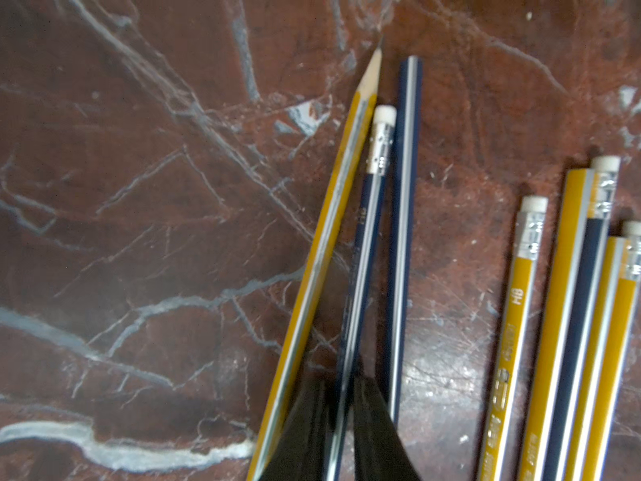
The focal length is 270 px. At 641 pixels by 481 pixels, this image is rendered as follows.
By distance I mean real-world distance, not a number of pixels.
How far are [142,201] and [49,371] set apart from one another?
6.5 cm

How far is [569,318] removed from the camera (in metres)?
0.088

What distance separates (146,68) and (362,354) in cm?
11.2

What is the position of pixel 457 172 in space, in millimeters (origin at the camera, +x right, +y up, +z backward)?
(46, 21, -88)

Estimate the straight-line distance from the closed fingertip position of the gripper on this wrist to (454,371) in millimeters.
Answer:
43

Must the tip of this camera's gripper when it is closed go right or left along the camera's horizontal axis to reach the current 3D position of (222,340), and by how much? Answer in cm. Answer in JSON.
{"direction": "left", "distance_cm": 4.1}

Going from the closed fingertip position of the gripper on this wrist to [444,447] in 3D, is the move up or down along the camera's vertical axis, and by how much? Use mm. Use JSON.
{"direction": "down", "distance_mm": 24}

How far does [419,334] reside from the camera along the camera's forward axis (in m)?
0.095

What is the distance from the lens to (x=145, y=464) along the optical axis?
103 mm

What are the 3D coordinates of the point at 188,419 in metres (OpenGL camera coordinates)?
(-0.047, -0.060, -0.101)

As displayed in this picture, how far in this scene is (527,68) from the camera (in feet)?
0.273

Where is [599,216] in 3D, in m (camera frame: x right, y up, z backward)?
(0.093, 0.007, -0.083)

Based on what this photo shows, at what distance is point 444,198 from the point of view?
0.292 feet

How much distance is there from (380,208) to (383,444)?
6.0 centimetres

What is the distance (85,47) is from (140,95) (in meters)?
0.020

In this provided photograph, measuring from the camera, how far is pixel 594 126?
85 mm

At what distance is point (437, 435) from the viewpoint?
99mm

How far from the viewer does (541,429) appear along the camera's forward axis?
0.093m

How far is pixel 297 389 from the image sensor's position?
0.322 ft

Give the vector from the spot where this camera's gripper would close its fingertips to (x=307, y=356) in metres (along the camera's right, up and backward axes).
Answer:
(-0.012, 0.012, -0.002)

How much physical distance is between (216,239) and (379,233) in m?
0.055
